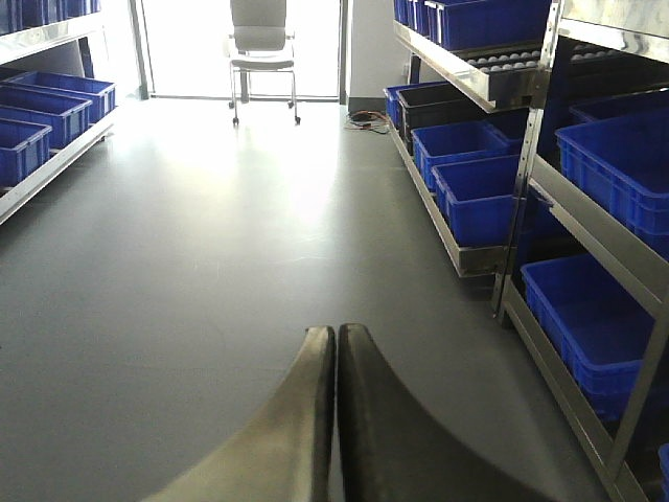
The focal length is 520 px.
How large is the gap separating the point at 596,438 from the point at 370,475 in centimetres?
124.4

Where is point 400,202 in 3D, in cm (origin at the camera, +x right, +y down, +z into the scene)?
(34.3, -17.1, 262.3)

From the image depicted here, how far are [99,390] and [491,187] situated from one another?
146.9cm

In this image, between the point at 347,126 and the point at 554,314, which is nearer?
the point at 554,314

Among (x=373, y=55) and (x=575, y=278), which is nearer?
(x=575, y=278)

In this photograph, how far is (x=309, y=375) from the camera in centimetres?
9.2

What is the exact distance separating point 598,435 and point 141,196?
2.235 m

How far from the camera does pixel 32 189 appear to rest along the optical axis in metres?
2.249

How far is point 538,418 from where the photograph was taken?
1.370 metres

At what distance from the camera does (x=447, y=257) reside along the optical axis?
83.59 inches

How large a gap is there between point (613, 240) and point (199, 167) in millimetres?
2404

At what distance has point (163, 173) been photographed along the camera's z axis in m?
2.901

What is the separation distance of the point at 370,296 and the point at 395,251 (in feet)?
1.174

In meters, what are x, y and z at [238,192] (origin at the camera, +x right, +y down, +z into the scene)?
(-0.491, -0.224, 2.694)

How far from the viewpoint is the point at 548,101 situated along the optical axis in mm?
1368

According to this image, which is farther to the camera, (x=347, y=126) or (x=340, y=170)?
(x=347, y=126)

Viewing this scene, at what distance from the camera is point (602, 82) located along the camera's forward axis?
1.426 meters

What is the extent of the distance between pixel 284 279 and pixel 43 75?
6.914 feet

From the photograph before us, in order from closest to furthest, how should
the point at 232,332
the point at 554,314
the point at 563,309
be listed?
the point at 554,314
the point at 563,309
the point at 232,332

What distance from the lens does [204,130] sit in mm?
3690

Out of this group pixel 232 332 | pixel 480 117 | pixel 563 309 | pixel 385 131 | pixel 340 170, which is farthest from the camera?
pixel 385 131

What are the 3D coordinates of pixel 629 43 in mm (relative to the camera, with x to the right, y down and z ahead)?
(569, -371, 1000)

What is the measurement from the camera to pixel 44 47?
7.761 ft
